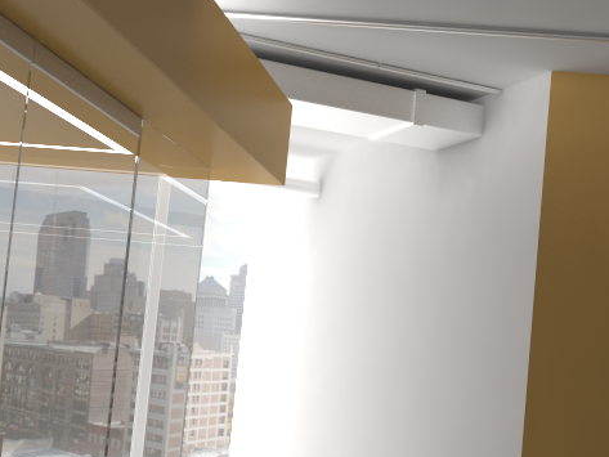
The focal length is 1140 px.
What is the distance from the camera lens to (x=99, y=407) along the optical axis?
718 centimetres

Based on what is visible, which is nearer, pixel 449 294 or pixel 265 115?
pixel 265 115

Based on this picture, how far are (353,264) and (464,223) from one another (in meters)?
2.72

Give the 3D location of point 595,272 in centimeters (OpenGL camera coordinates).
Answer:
(246, -37, -947)

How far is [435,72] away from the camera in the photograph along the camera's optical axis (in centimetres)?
1025

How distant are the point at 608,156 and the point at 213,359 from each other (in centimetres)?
863

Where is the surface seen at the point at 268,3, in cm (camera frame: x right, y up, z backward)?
(-26, 171, -885)

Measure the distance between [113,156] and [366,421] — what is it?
618 centimetres

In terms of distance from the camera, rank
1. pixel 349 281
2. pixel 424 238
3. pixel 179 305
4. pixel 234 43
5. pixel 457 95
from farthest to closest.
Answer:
pixel 349 281, pixel 424 238, pixel 457 95, pixel 179 305, pixel 234 43

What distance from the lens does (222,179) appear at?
32.0 feet

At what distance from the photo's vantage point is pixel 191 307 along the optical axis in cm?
901

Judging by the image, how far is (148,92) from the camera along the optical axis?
6.80 m

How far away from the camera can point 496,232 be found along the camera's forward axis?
10291 millimetres

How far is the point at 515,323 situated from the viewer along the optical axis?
32.0 ft

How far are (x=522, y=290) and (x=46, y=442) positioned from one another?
4.71 m

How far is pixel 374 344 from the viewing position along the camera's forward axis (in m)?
12.6

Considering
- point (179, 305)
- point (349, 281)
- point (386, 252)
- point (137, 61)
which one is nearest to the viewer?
point (137, 61)

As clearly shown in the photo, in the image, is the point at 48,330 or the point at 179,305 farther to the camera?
the point at 179,305

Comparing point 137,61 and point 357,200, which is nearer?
point 137,61

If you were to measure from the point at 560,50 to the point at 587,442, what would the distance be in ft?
10.6

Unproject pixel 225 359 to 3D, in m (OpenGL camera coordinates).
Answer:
(-1.14, -1.93, -16.91)

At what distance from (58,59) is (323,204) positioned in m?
8.56

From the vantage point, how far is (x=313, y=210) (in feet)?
49.0
